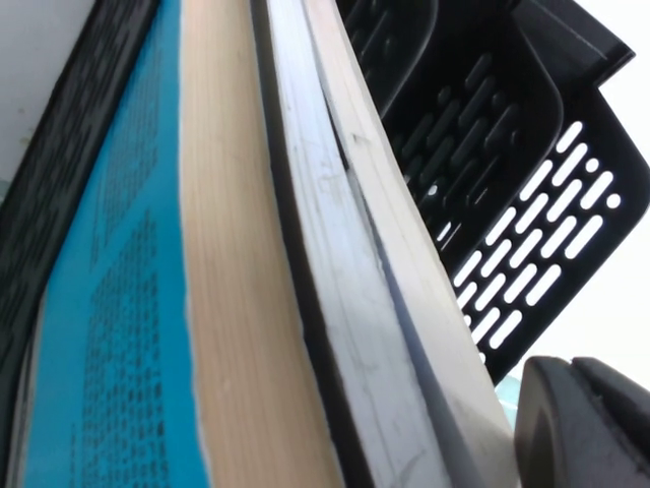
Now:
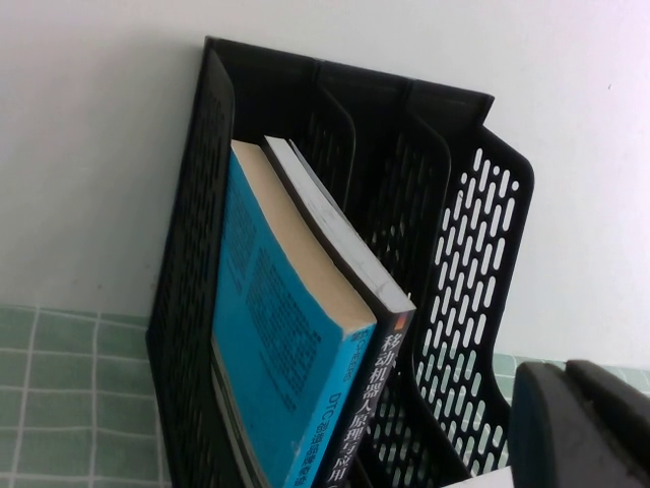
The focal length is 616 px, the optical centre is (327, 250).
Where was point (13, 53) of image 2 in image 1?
out of view
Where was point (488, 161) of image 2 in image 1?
[584, 145]
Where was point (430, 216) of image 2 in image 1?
[483, 205]
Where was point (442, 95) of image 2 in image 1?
[568, 17]
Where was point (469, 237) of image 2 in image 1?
[508, 241]
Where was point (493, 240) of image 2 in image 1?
[544, 263]
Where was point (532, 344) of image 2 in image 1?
hidden
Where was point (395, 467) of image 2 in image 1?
out of view
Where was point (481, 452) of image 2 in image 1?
out of view
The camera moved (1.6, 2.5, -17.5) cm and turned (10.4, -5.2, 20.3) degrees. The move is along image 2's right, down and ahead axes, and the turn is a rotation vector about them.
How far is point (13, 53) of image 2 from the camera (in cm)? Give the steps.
Same point in image 1: out of view, so can't triangulate
Depth by eye ≈ 41.5 cm
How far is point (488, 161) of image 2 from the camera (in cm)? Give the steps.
Same point in image 1: (584, 145)
Lens distortion: small
With the camera's turn undone = (584, 145) rotated by (-10.4, 5.2, -20.3) degrees = (609, 161)
Shift in x = 609 − 488 = 121 px
Pixels from centre = 609 − 327 = 282 px
Depth = (focal length × move right − pixels from centre × move ahead) / shift = (616 × 1.6 − 282 × (-17.5)) / 121 = (985.6 − (-4935)) / 121 = 5920.6 / 121 = 48.9 cm
